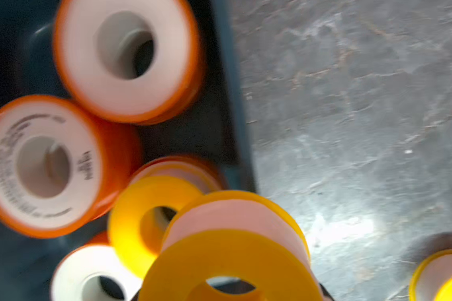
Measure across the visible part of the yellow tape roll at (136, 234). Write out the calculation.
Real size: about 5.1 cm
Edge pixels: (118, 256), (173, 177)
Apparent size = sqrt((173 - 118)^2 + (256 - 177)^2) = 96 px
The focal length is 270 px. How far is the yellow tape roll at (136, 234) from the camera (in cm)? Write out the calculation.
Depth = focal length * real size / apparent size = 270 * 5.1 / 96 = 14.3 cm
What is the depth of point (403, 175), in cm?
18.4
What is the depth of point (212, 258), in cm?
7.4
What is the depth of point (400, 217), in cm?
18.8
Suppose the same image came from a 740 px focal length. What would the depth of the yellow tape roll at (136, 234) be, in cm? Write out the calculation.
Depth = focal length * real size / apparent size = 740 * 5.1 / 96 = 39.3 cm
